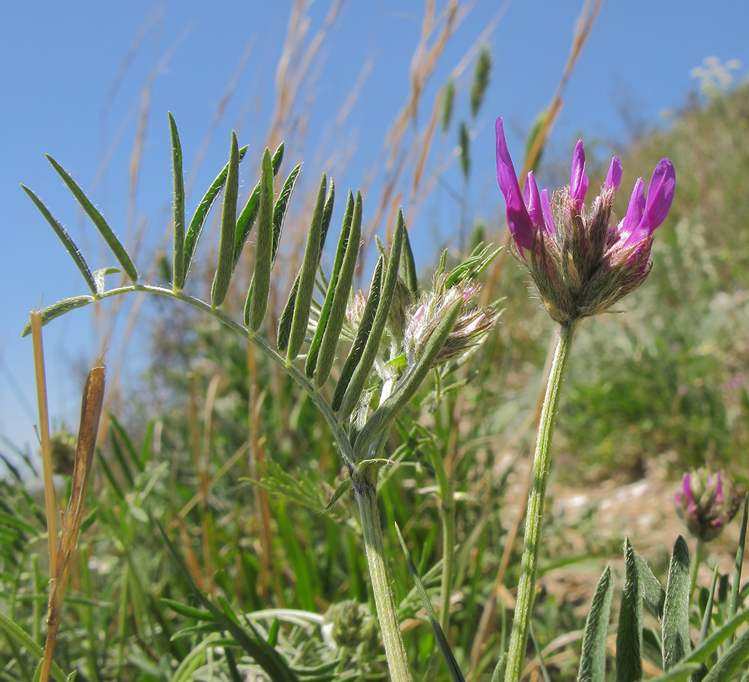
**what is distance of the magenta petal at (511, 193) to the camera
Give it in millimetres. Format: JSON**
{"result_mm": 109}

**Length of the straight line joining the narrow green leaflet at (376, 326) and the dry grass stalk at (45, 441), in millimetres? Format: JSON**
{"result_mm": 44}

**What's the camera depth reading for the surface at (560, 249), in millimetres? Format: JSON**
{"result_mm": 114}

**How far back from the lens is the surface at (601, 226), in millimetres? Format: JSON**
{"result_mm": 113}

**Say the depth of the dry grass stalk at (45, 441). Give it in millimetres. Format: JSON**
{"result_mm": 111}

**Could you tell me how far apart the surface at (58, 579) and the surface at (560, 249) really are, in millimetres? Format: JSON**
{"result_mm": 74}

